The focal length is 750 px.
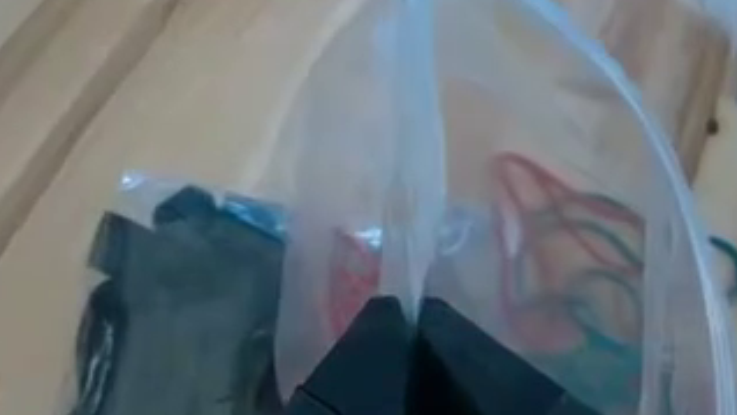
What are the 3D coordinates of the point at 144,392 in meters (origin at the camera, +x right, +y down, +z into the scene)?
(-0.068, 0.056, 0.223)

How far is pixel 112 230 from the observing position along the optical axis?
0.807ft

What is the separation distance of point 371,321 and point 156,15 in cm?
28.2

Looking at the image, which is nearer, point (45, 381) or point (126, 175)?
point (45, 381)

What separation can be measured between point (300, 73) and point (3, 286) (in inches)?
6.00

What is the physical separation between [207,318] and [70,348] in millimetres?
69

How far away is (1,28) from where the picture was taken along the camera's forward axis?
0.324m

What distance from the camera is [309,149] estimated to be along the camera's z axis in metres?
0.318

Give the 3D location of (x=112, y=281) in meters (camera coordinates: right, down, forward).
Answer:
(-0.082, 0.024, 0.235)

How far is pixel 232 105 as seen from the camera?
0.323 metres

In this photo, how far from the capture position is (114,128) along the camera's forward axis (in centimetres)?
31.0

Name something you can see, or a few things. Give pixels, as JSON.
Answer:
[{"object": "clear bag", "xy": [541, 221]}]

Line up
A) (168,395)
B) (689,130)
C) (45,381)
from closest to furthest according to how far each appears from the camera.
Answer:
(168,395) < (45,381) < (689,130)

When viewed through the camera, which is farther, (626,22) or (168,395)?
(626,22)

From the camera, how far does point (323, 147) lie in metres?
0.320

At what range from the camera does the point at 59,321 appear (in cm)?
27.2

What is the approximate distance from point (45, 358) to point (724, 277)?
0.269 metres

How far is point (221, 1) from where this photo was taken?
0.346 m
